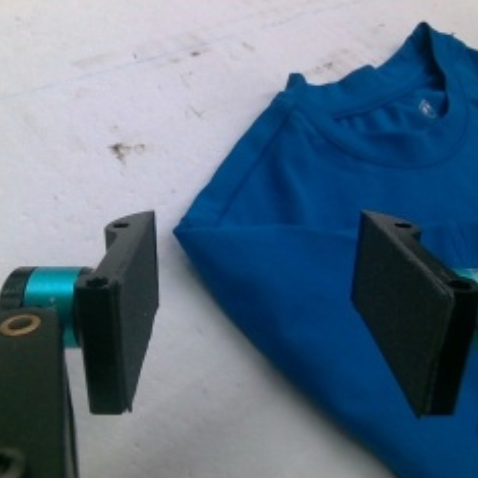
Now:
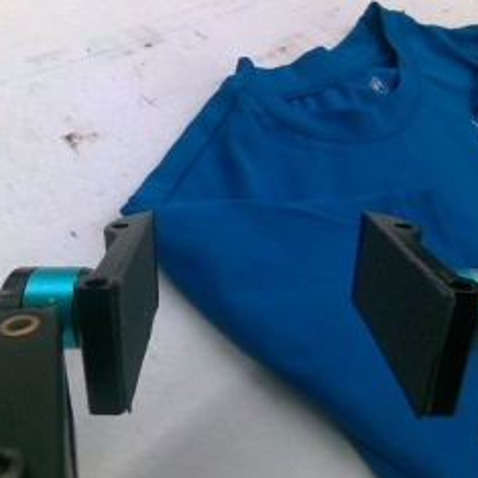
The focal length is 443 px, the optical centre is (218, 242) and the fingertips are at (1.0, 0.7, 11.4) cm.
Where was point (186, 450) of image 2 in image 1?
out of view
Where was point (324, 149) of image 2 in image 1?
[373, 173]
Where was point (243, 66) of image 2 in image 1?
[294, 82]
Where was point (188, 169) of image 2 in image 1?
[238, 188]
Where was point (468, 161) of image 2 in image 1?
out of view
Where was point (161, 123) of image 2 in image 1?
[209, 138]
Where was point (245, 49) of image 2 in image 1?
[292, 63]
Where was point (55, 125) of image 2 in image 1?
[102, 133]
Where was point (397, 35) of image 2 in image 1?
[445, 57]
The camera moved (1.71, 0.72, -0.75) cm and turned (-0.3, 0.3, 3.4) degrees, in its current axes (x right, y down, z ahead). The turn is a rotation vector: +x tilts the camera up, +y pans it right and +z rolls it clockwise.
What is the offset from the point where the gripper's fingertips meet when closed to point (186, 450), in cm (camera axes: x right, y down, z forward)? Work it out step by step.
Match in image 1: out of view, so can't triangulate
Depth by eye: about 11.9 cm
Right of the camera = (x - centre x) * depth / focal length = (186 - 218) * 11.9 / 443 = -0.9 cm
Down from the camera = (y - centre y) * depth / focal length = (450 - 242) * 11.9 / 443 = 5.6 cm
Offset = (right, down, depth) - fingertips = (-0.9, 5.6, 11.9) - (1.0, 0.7, 11.4) = (-1.9, 4.9, 0.5) cm
Between the fingers? no
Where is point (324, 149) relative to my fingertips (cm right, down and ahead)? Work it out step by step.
Match in image 1: (373, 173)
Lens distortion: small
Corrected for the turn = (373, 173) rotated by (0.3, -0.3, -3.4) degrees = (366, 162)
Shift in x = 366 - 324 = 42 px
Pixels from centre = 366 - 218 = 148 px
Depth = (focal length * move right - pixels from centre * move ahead) / shift = (443 * 1.71 - 148 * (-0.75)) / 42 = (757.53 - (-111)) / 42 = 868.53 / 42 = 20.7 cm
Right of the camera = (x - centre x) * depth / focal length = (324 - 218) * 20.7 / 443 = 5.0 cm
Down from the camera = (y - centre y) * depth / focal length = (149 - 242) * 20.7 / 443 = -4.3 cm
Offset = (right, down, depth) - fingertips = (5.0, -4.3, 20.7) - (1.0, 0.7, 11.4) = (4.0, -5.0, 9.3) cm
Between the fingers? no
